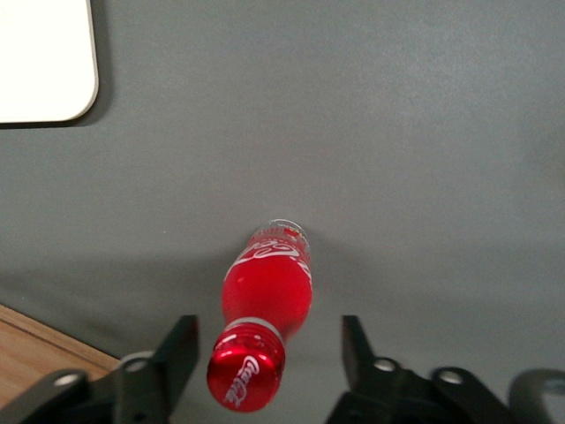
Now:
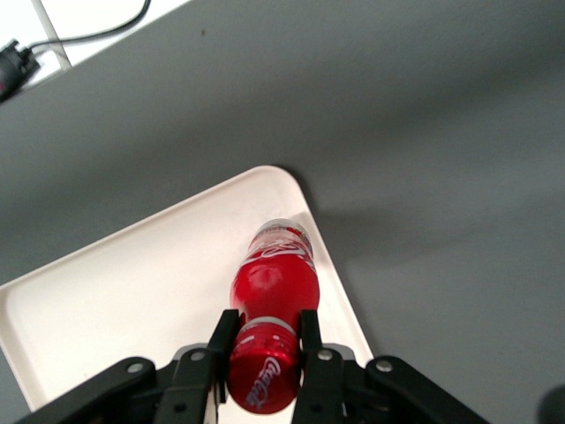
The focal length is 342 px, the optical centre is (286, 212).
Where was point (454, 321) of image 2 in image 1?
[201, 49]
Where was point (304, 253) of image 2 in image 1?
moved
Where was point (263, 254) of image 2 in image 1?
moved
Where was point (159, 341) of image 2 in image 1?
out of view
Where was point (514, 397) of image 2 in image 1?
[235, 159]
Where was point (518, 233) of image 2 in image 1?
out of view
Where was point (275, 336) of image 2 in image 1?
moved
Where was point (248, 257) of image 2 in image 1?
moved
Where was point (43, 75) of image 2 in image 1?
out of view
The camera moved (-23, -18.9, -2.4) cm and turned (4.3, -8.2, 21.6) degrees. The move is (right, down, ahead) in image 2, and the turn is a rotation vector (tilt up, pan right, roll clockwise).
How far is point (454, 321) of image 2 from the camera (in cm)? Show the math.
Same point in image 1: (201, 49)
Lens distortion: small
With the camera's turn undone = (201, 49) rotated by (-4.3, 8.2, -21.6) degrees = (207, 115)
Disparity in x = 207 - 454 = -247 px
Pixels from centre = 207 - 286 = -79 px
Depth = (focal length * move right - pixels from centre * move ahead) / disparity = (342 * (-23) - (-79) * (-2.4)) / (-247) = (-7866 - 189.6) / (-247) = -8055.6 / (-247) = 32.6 cm
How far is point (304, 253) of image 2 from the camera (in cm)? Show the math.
Same point in image 1: it moved, so can't triangulate
Estimated depth ≈ 20.8 cm
